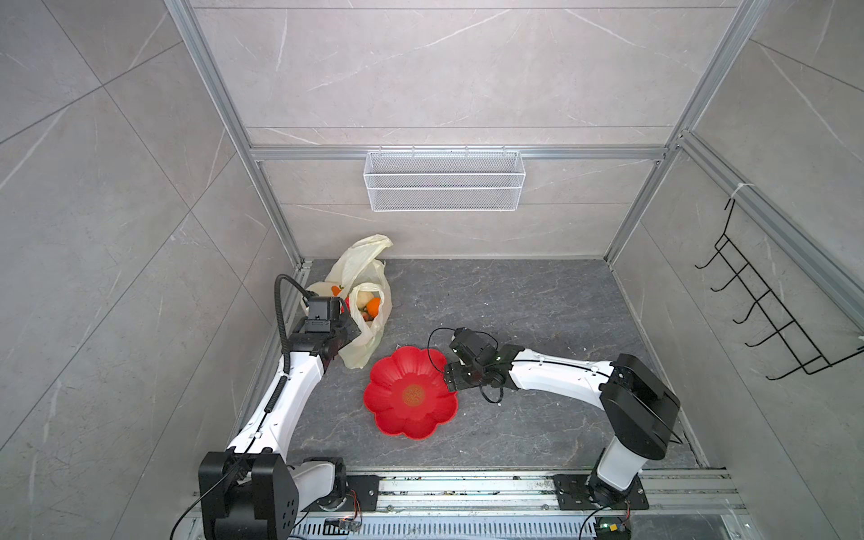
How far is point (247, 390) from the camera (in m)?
0.962
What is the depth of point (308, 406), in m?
0.886
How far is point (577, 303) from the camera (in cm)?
110.0
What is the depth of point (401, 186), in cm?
89.8
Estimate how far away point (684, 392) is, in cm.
92.6
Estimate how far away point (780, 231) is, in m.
0.627
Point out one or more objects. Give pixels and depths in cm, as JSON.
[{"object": "white wire mesh basket", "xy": [389, 184], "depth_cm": 89.9}, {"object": "aluminium rail base frame", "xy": [515, 506], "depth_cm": 74.3}, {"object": "black wire hook rack", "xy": [812, 360], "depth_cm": 59.6}]
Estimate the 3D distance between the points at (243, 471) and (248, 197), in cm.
80.9
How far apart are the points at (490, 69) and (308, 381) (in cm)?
79.0
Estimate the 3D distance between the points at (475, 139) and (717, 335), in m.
0.803
